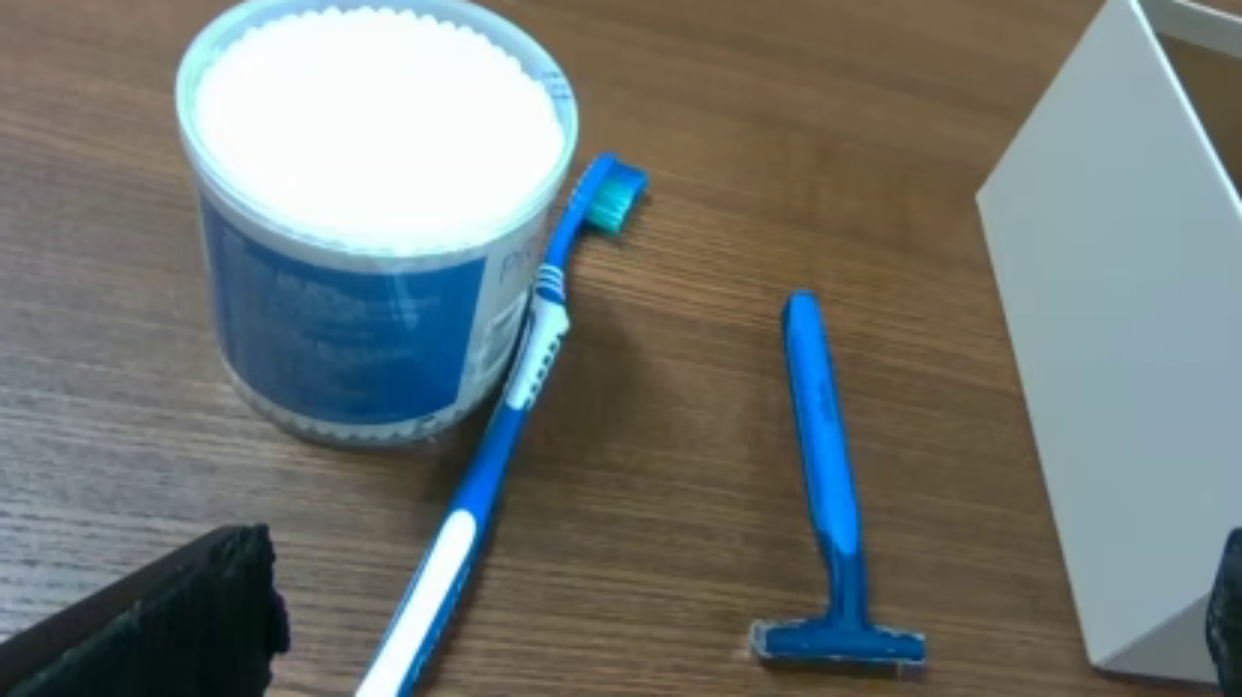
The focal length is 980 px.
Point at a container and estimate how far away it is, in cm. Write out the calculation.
Pixel: (366, 330)
Edge pixels: (202, 212), (546, 212)
Size in pixels = 546 - 202 = 344 px
Actual size ≈ 6.5 cm
Depth = focal length · actual size / size in pixels = 980 · 6.5 / 344 = 18.5 cm
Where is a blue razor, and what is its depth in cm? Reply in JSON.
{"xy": [839, 638], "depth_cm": 23.3}
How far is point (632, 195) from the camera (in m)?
0.312
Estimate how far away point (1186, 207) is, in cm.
26.1
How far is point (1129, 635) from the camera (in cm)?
25.0
